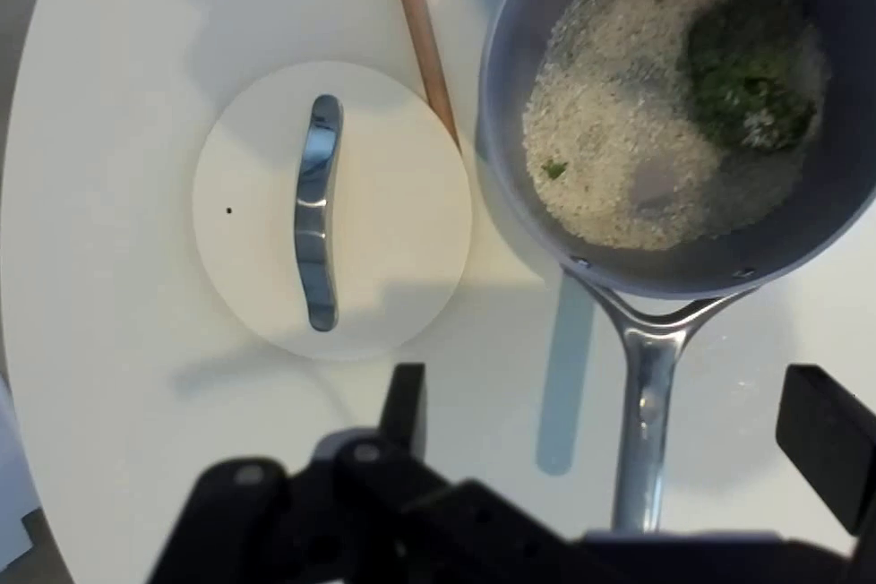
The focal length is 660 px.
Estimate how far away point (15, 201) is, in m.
0.495
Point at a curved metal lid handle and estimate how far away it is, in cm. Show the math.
Position in the image: (323, 137)
Opposite edges: (314, 328), (320, 96)
Size in pixels = sqrt((320 - 314)**2 + (328 - 96)**2) = 232 px
Real size ~ 15.8 cm
Depth = focal length * real size / size in pixels = 660 * 15.8 / 232 = 44.9 cm
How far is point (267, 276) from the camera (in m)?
0.470
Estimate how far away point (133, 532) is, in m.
0.539
